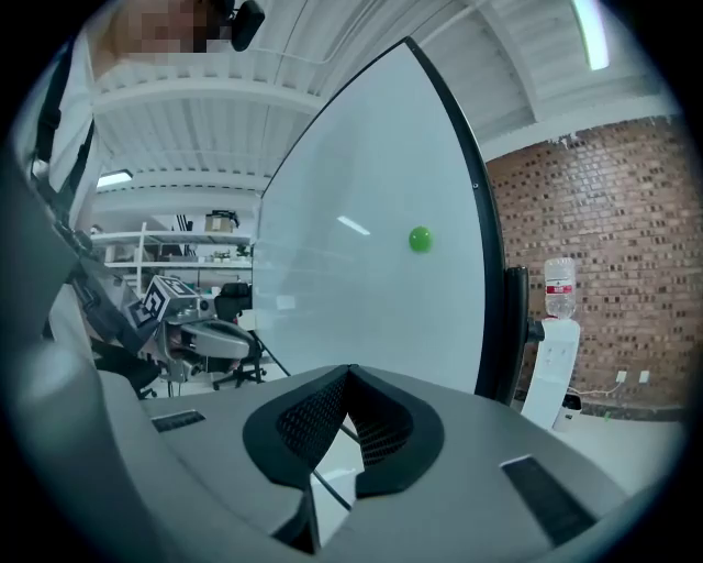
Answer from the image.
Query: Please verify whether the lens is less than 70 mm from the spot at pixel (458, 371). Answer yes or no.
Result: No
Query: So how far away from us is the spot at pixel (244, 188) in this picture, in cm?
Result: 255.7
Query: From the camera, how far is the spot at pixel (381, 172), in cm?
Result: 25.6
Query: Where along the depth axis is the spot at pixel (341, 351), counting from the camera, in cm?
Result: 32.7
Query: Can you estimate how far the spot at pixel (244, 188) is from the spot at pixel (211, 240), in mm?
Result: 1149
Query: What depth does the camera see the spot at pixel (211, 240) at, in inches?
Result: 87.0
